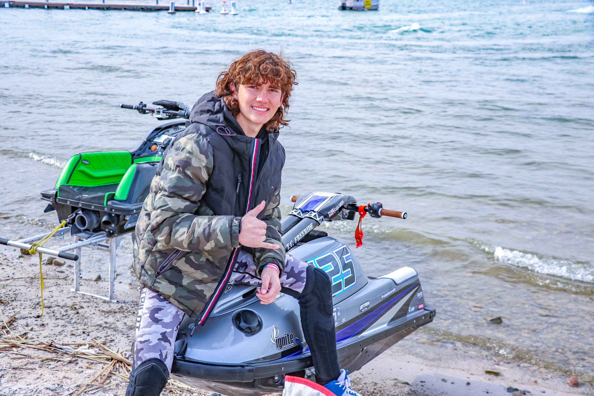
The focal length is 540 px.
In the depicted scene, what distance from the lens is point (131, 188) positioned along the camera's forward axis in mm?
3799

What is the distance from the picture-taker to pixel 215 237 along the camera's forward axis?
192 cm

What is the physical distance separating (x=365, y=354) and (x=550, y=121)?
1038 cm

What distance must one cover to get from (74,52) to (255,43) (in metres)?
11.3

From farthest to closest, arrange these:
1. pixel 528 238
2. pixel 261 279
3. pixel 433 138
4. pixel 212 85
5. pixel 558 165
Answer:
pixel 212 85
pixel 433 138
pixel 558 165
pixel 528 238
pixel 261 279

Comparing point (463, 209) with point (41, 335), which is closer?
point (41, 335)

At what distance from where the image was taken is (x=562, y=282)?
5055 millimetres

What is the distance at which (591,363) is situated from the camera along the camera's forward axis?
3.74m

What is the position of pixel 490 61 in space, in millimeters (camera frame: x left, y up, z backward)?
(-7725, 5459, -21406)

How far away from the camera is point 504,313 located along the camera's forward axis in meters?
4.48

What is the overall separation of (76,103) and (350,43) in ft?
64.4

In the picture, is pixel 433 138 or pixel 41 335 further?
pixel 433 138

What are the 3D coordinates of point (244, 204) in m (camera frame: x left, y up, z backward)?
(0.22, -0.03, -2.23)

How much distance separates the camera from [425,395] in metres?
3.26

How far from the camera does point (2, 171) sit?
7.80m

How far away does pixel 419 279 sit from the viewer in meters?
3.81

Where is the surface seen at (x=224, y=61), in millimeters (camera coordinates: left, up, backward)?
(3142, 5935, -23375)

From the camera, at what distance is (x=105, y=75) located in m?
17.9

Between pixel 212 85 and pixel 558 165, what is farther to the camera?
pixel 212 85

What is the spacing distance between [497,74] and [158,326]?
59.9 feet

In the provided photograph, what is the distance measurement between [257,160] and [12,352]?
2.08 metres

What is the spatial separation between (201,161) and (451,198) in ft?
19.6

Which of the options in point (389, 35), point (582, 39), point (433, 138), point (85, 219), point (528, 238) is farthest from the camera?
point (389, 35)
